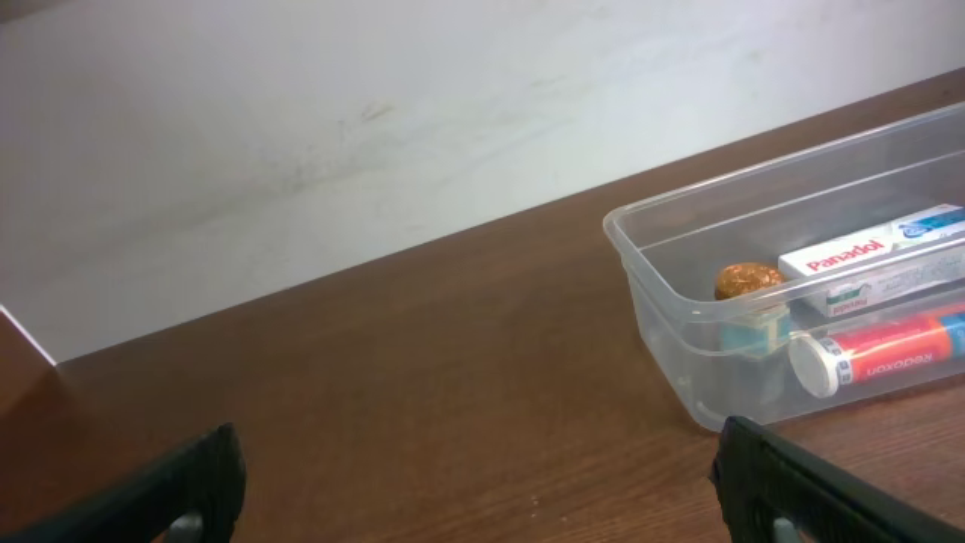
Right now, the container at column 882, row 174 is 39 centimetres from the gripper tips.
